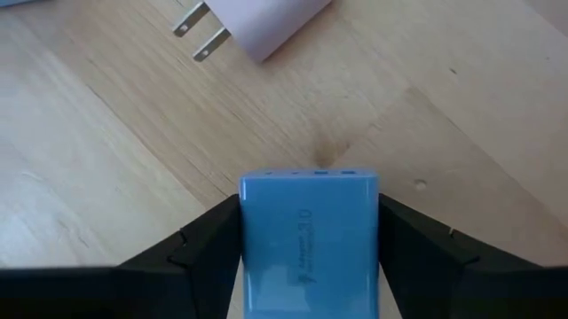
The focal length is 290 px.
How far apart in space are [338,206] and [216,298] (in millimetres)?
42

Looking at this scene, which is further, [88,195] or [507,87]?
[88,195]

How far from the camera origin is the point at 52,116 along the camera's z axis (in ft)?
0.414

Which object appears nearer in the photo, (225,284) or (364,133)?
(225,284)

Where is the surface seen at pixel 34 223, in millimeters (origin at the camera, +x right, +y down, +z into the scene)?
(-114, 30, 131)

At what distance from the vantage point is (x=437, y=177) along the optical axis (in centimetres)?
10.7

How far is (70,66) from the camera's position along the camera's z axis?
0.405 ft

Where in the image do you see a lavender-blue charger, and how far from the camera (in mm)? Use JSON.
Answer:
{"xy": [310, 243], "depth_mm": 88}

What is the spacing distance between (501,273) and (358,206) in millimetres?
41

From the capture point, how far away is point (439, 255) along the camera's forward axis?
0.212 feet

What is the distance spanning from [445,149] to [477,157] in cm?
1.2

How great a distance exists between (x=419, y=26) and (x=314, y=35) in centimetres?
3.8

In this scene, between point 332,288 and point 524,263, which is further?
point 332,288

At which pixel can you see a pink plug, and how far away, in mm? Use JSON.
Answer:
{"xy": [254, 22], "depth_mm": 87}

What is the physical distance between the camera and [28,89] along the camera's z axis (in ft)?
0.416

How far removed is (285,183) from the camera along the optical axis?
8.9cm

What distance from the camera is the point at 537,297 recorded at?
4.3 cm

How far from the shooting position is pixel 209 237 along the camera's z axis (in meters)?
0.070

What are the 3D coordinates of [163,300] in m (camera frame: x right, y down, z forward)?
(-0.020, 0.024, 0.049)
